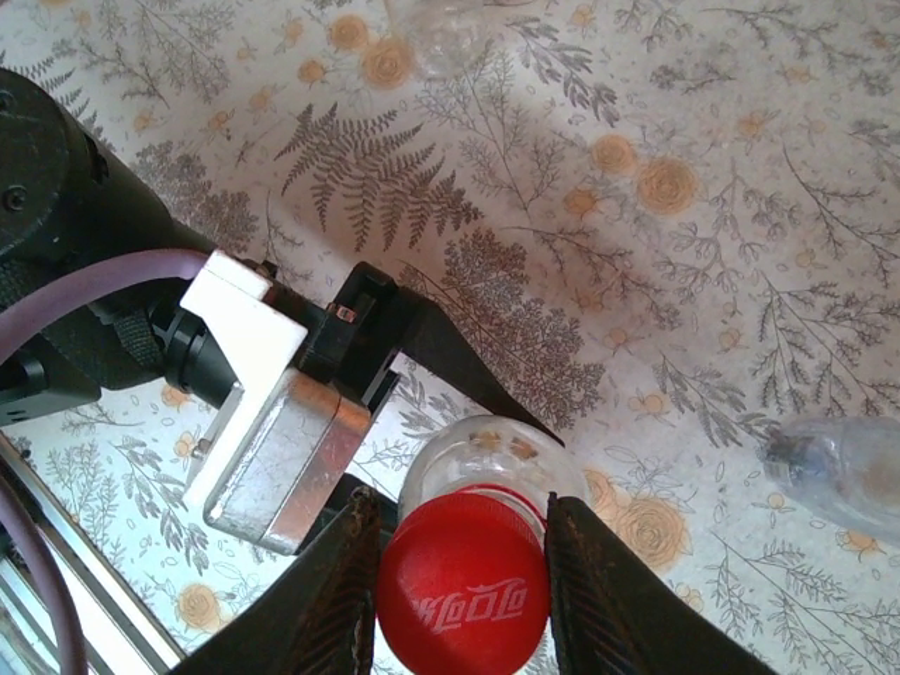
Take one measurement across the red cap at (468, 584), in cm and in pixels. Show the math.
Real size ≈ 2.7 cm
Edge pixels: (378, 584), (547, 584)
Size in pixels = 547 - 378 = 169 px
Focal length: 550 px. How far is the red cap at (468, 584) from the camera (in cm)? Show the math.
Depth = focal length × real size / size in pixels = 550 × 2.7 / 169 = 8.8 cm
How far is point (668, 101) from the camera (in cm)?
36.4
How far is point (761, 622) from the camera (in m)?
0.314
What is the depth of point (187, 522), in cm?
36.6
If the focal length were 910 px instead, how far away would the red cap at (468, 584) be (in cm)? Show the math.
Depth = focal length × real size / size in pixels = 910 × 2.7 / 169 = 14.5 cm
